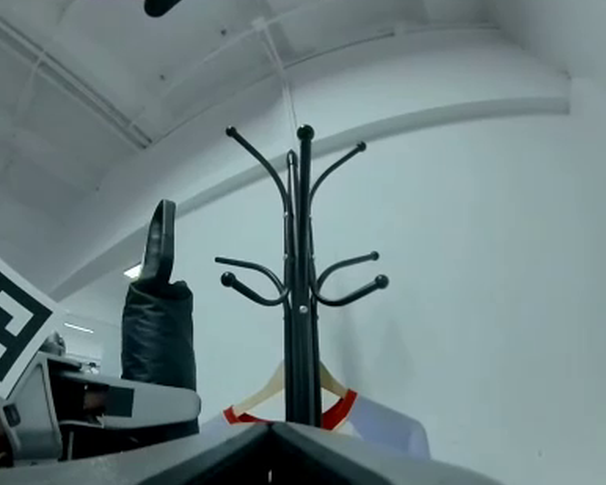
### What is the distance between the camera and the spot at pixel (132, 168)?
The camera is 88.8 in from the spot at pixel (132, 168).

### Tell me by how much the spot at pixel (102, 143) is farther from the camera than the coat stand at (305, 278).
It's 77.7 in farther away.

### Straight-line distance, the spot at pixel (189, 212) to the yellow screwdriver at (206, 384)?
This image doesn't seem to have a yellow screwdriver in it.

